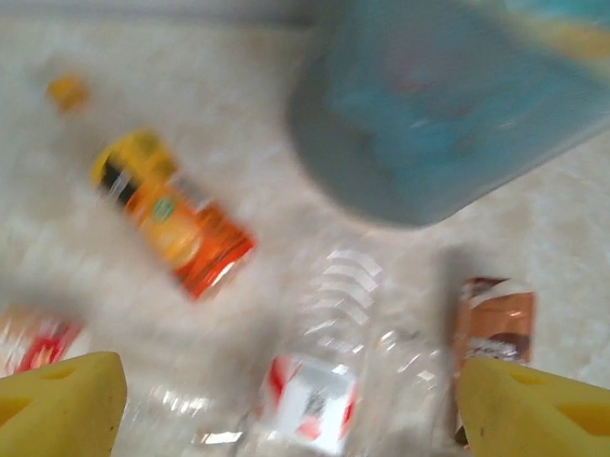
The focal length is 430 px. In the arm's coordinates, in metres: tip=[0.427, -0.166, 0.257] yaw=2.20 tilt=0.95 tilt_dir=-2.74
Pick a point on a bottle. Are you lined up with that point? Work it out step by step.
Bottle: at (309, 401)
Going straight down, the gripper lands at: (187, 411)
Offset right in the image ≈ 0.069 m
Offset up in the image ≈ 0.005 m
Image right, in the arm's axes = (cos(yaw), sin(yaw)) = (cos(2.20), sin(2.20)) = (-0.589, 0.808)
Image up, in the arm's axes = (-sin(yaw), cos(yaw)) = (-0.808, -0.589)
Move = offset right · image right + offset up · image up = 0.069 · (-0.589, 0.808) + 0.005 · (-0.808, -0.589) = (-0.045, 0.053) m
Goal = tip + move = (0.427, -0.166) + (-0.045, 0.053) = (0.382, -0.113) m
Distance to move = √((-0.045)² + 0.053²) = 0.070 m
Lined up (within 0.02 m)? 0.070 ≥ 0.02, so no
